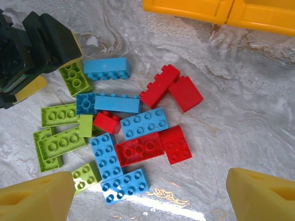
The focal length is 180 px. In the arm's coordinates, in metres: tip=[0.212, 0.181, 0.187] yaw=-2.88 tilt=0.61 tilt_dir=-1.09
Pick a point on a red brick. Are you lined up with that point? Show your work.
Red brick: pixel (139, 151)
Going straight down, the gripper lands at: (166, 153)
Gap right in the picture ≈ -0.037 m
Gap up in the picture ≈ 0.004 m
Picture right, in the arm's axes = (cos(yaw), sin(yaw)) = (cos(-2.88), sin(-2.88)) = (-0.966, -0.259)
Picture up, in the arm's axes = (-sin(yaw), cos(yaw)) = (0.259, -0.966)
Move = gap right * picture right + gap up * picture up = -0.037 * (-0.966, -0.259) + 0.004 * (0.259, -0.966) = (0.037, 0.006) m
Target = tip + move = (0.212, 0.181) + (0.037, 0.006) = (0.249, 0.187) m
Distance to move = sqrt(0.037^2 + 0.006^2) = 0.037 m
Lined up (within 0.02 m)? 0.037 >= 0.02, so no
